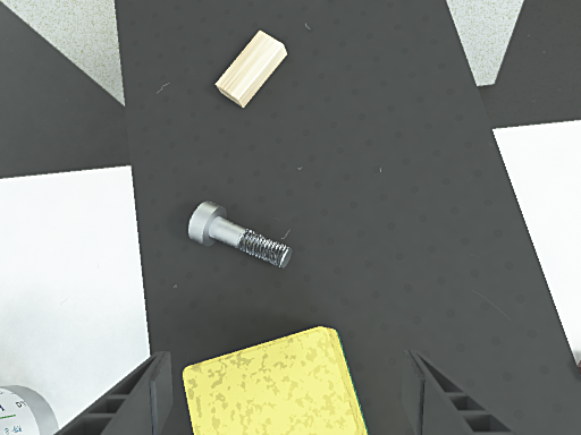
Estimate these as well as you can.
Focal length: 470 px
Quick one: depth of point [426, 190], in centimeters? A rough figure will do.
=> roughly 24cm
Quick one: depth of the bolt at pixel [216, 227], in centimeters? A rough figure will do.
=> roughly 25cm
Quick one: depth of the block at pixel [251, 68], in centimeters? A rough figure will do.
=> roughly 27cm
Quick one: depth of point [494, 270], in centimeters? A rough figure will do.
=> roughly 23cm
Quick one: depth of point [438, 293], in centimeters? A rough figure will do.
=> roughly 23cm
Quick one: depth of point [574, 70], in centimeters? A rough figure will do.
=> roughly 84cm
